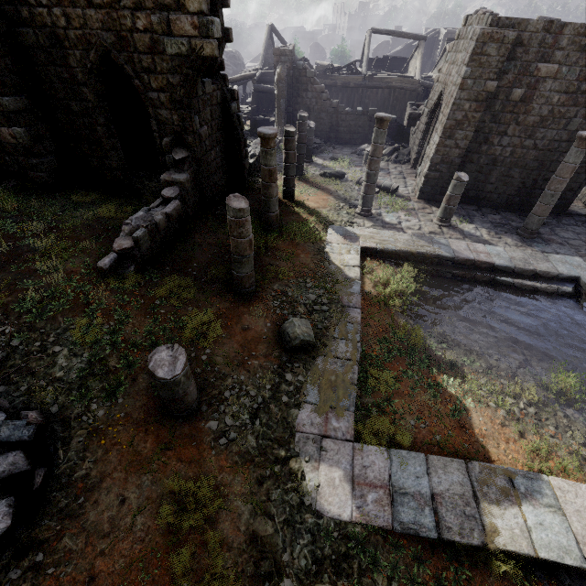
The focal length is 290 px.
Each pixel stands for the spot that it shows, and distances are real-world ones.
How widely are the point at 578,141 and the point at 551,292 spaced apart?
17.5 ft

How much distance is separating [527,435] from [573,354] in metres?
3.56

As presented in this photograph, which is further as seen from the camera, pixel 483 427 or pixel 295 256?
pixel 295 256

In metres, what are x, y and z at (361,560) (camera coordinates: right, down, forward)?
(1.01, 3.98, 4.36)

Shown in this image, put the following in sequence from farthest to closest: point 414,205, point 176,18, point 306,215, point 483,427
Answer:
point 414,205
point 306,215
point 176,18
point 483,427

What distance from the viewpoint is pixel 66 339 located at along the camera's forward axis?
19.0 ft

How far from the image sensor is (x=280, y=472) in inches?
203

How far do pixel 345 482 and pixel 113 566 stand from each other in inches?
139

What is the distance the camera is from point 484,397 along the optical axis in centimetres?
686

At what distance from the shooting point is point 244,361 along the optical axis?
21.5ft

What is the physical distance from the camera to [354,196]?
14914mm

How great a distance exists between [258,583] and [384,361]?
16.0 ft

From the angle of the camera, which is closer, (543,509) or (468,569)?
(468,569)

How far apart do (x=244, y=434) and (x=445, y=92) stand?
57.8ft

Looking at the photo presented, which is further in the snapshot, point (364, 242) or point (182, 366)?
point (364, 242)

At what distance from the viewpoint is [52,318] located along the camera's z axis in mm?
6000

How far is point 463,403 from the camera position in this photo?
262 inches

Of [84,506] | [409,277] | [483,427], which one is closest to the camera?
[84,506]

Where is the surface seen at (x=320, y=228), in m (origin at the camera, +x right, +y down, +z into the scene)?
(1.07, -2.56, 11.63)

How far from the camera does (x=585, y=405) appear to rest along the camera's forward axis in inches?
272

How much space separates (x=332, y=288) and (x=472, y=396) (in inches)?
173

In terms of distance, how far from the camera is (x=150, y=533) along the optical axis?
4203 millimetres

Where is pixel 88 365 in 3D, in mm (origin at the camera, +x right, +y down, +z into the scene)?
(-3918, 1394, 5609)
